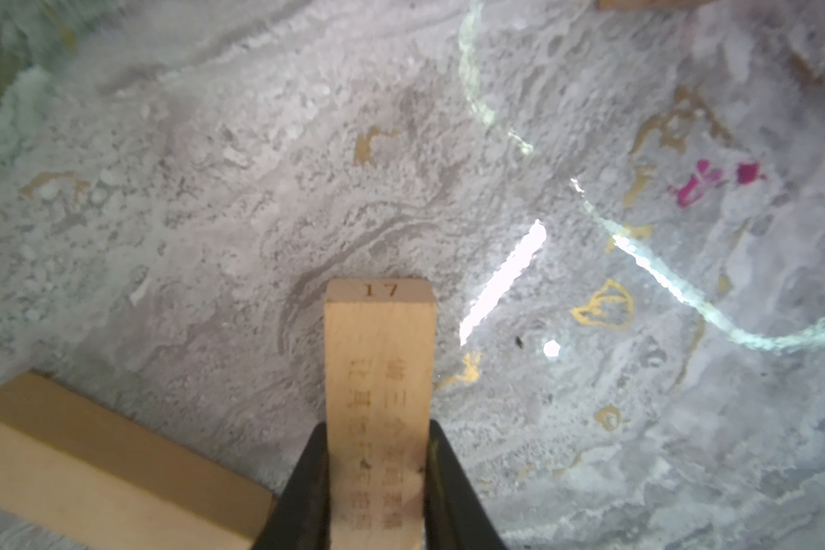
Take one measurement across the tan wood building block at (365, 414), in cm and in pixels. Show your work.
Actual span: about 2.4 cm
Edge pixels: (327, 414), (429, 414)
Span in the image = 429 - 327 = 102 px
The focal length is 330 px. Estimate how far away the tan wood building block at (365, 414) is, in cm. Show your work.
Distance = focal length * actual span / span in the image = 330 * 2.4 / 102 = 7.8 cm
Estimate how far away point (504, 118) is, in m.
0.076
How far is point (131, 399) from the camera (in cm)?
9.2
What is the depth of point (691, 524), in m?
0.110
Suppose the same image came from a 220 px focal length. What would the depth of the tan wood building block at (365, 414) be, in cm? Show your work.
Distance = focal length * actual span / span in the image = 220 * 2.4 / 102 = 5.2 cm
